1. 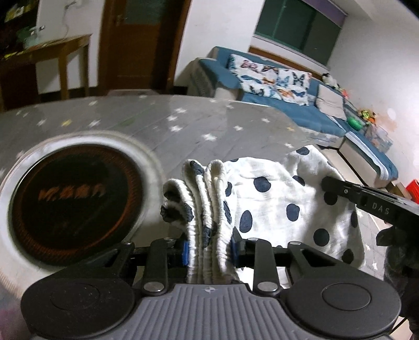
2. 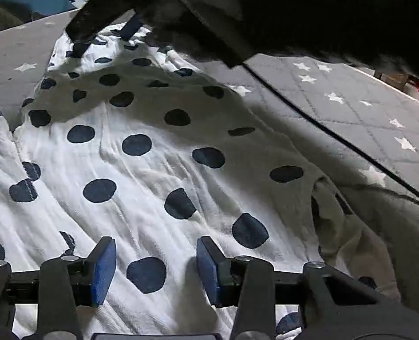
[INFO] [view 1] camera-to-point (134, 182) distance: 27.0 centimeters
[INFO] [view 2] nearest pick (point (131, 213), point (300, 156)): point (131, 213)
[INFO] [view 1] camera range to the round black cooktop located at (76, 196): 22.7 centimeters
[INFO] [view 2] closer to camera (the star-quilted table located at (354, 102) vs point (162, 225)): point (162, 225)
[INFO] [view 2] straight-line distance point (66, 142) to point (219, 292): 16.7 centimeters
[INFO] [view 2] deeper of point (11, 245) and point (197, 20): point (197, 20)
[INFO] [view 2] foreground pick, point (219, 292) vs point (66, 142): point (219, 292)
